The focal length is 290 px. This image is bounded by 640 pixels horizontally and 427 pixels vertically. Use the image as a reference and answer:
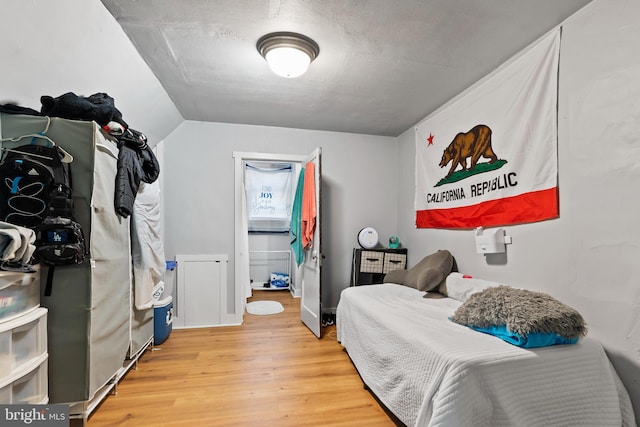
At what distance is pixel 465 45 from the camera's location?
1947 mm

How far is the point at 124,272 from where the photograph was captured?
2037mm

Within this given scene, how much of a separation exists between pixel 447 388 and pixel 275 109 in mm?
2805

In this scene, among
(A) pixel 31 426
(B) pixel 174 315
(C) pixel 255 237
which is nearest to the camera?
(A) pixel 31 426

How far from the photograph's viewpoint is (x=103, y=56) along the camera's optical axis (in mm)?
1778

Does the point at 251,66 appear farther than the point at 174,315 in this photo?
No

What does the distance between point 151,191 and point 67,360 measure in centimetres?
138

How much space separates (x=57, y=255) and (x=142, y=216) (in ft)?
3.12

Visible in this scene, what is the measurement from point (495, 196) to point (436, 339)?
129cm

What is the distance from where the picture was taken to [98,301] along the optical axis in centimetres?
167

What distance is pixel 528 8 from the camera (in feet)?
5.29

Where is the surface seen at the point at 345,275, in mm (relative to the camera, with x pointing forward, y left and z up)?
(3750, -333, -809)

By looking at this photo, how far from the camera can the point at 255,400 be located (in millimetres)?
1908

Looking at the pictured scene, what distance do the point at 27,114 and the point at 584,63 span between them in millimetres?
3100

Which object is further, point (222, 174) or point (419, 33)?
point (222, 174)

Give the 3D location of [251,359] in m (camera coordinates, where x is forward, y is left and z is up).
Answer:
(2.50, 0.60, -1.27)

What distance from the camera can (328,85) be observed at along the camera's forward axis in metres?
2.53

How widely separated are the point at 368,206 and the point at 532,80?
86.8 inches

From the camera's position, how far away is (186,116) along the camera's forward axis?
10.7 ft

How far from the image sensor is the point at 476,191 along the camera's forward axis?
2402 millimetres

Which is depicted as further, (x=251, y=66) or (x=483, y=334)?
(x=251, y=66)

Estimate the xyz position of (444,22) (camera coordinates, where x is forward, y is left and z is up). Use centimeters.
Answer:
(172, -74, 114)

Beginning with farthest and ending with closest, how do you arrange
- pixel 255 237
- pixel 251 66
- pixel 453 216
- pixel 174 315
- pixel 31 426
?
pixel 255 237, pixel 174 315, pixel 453 216, pixel 251 66, pixel 31 426
